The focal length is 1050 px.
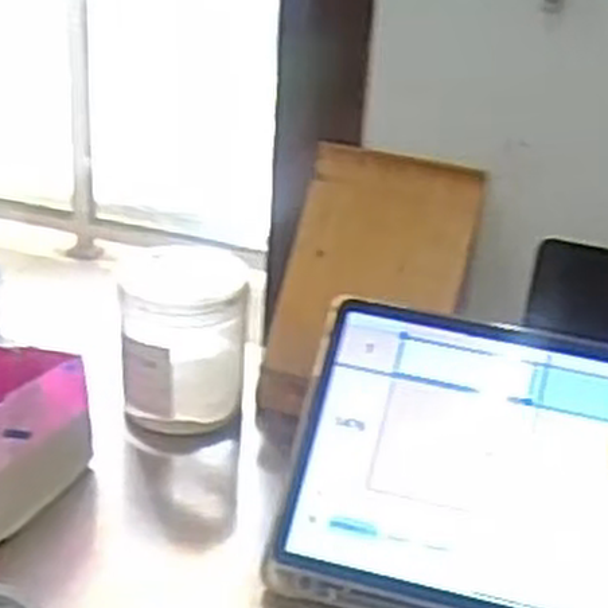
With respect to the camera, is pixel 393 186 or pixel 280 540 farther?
pixel 393 186

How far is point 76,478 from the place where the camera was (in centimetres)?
67.8

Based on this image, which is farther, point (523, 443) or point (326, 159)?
point (326, 159)

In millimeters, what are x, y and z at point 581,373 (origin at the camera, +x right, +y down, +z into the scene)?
(162, 40, 601)

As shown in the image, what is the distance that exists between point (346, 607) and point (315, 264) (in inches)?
10.67

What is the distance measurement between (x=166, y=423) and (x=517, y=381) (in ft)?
0.841

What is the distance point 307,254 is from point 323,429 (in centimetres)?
19.4

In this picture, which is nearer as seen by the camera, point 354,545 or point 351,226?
point 354,545

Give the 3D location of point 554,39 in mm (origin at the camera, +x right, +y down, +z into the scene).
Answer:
(171, -179, 714)

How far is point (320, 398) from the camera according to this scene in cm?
61.9

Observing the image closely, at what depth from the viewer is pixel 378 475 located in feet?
1.960

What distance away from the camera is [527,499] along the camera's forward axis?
57.9 cm

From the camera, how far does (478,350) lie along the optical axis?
0.613 meters

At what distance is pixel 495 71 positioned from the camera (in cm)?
73.0

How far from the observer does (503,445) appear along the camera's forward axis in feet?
1.938

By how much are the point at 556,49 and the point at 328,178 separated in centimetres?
18.3

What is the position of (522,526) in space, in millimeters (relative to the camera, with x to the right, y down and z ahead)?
(122, 124, 575)

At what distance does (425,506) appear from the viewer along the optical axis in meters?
0.587

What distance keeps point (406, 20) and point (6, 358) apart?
1.148ft

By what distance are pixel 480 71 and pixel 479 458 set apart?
288 mm

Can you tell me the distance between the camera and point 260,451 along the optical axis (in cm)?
75.4
